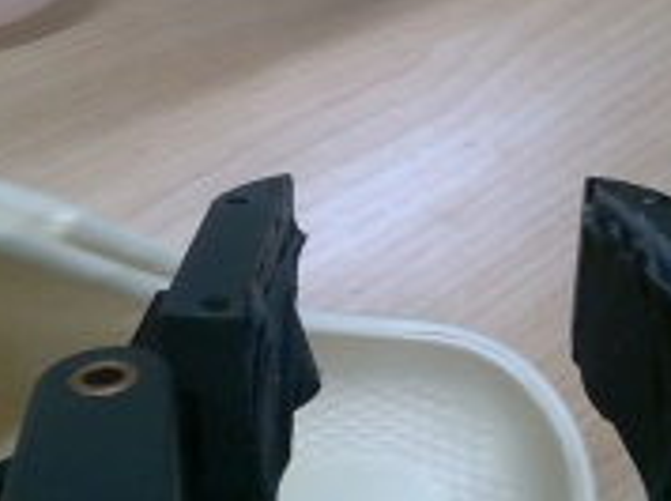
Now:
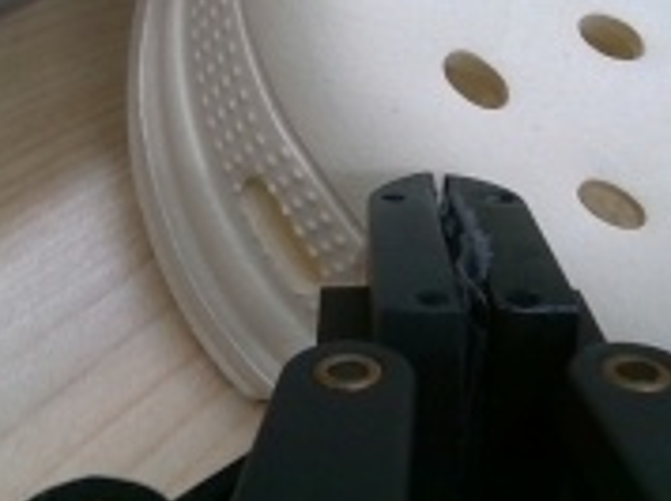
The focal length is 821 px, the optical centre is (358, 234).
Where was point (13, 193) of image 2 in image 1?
[303, 45]
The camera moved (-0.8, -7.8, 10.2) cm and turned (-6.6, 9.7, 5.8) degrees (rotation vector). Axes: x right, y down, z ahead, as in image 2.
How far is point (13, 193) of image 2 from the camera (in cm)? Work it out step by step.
Same point in image 1: (303, 45)
Lens distortion: small
With the camera's turn undone = (303, 45) rotated by (6.6, -9.7, -5.8) degrees = (131, -51)
Shift in y = -51 - 193 = -244 px
Pixels from centre = -51 - 234 = -285 px
Depth = (focal length * move down - pixels from centre * move ahead) / shift = (821 * (-7.8) - (-285) * 10.2) / (-244) = (-6403.8 - (-2907)) / (-244) = -3496.8 / (-244) = 14.3 cm
